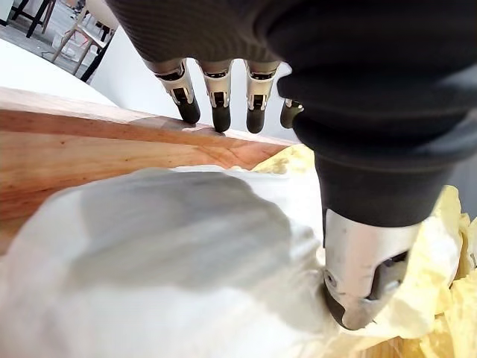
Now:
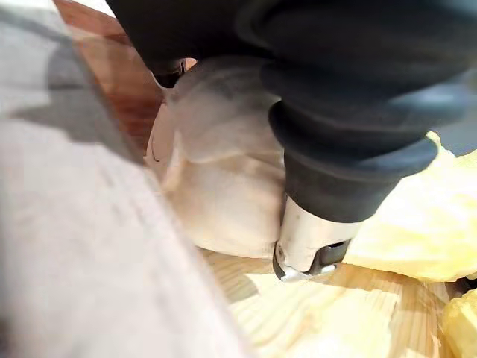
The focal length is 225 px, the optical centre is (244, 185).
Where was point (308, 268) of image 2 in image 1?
on the gripper
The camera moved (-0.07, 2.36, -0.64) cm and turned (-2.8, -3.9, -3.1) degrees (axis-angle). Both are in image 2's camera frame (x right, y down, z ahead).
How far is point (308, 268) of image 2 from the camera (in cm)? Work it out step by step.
In image 1: it moves with the camera, so can't triangulate
Depth: about 8.1 cm
